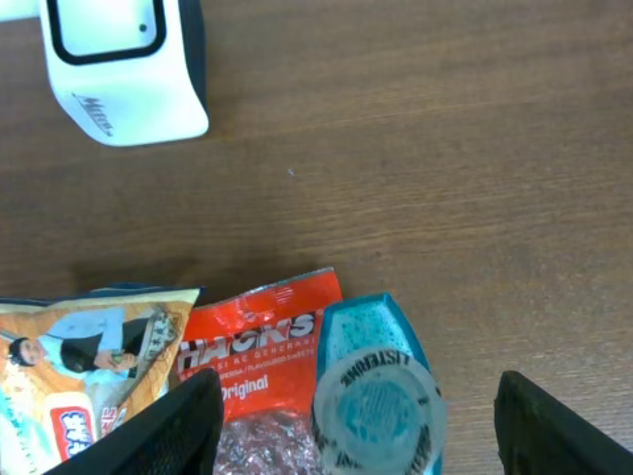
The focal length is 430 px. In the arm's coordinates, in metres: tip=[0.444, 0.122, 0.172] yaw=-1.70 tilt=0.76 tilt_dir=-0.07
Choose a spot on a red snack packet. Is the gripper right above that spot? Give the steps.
Red snack packet: at (249, 338)
Going straight down, the gripper lands at: (356, 392)
Gap right in the image: about -0.072 m
Gap up in the image: about 0.026 m
Image right, in the arm's axes = (cos(yaw), sin(yaw)) = (cos(-1.70), sin(-1.70)) = (-0.129, -0.992)
Image up, in the arm's axes = (-sin(yaw), cos(yaw)) = (0.992, -0.129)
Move = gap right * image right + gap up * image up = -0.072 * (-0.129, -0.992) + 0.026 * (0.992, -0.129) = (0.035, 0.068) m
Target = tip + move = (0.444, 0.122) + (0.035, 0.068) = (0.479, 0.190) m
Distance to move = sqrt(0.035^2 + 0.068^2) = 0.076 m
Lined up (within 0.02 m)? 0.076 >= 0.02, so no
